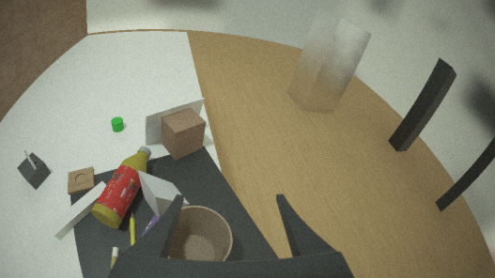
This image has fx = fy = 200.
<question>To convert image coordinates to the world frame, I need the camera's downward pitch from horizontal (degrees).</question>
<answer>39°</answer>
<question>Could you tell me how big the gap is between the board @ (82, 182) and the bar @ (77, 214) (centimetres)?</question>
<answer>1.2 centimetres</answer>
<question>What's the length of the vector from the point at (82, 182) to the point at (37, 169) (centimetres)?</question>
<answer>12.3 centimetres</answer>
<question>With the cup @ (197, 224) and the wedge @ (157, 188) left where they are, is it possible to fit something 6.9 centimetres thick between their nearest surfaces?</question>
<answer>nope</answer>
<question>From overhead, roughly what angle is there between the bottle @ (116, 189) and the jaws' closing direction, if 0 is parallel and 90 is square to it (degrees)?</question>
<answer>79°</answer>
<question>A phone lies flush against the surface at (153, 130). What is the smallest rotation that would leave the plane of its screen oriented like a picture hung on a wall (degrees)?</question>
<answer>12°</answer>
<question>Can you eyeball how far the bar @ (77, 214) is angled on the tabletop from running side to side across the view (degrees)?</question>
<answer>62°</answer>
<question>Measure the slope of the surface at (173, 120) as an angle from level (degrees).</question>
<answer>1°</answer>
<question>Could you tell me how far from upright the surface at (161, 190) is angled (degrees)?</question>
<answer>37°</answer>
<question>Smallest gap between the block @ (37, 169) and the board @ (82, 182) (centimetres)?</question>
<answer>5.8 centimetres</answer>
